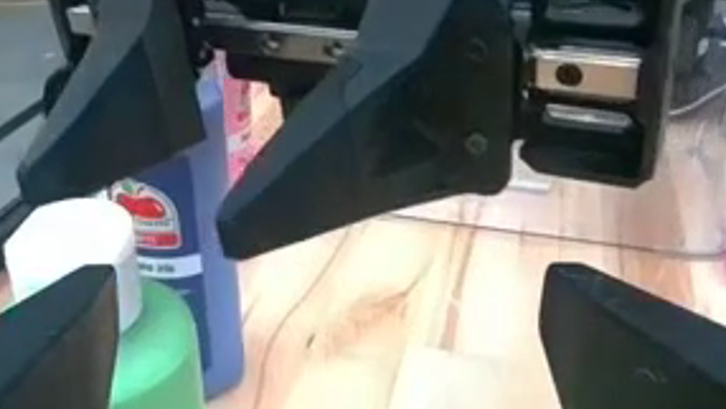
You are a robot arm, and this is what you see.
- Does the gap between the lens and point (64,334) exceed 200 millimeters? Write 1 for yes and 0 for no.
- 0
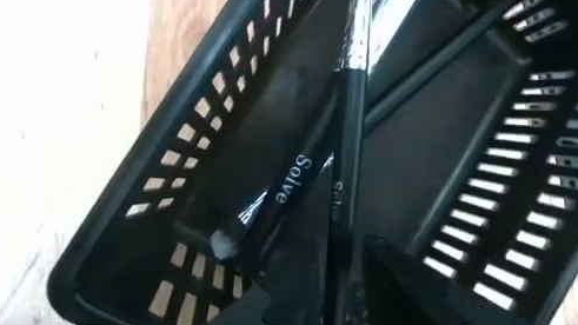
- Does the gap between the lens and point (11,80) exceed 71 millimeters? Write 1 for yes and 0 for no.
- 1
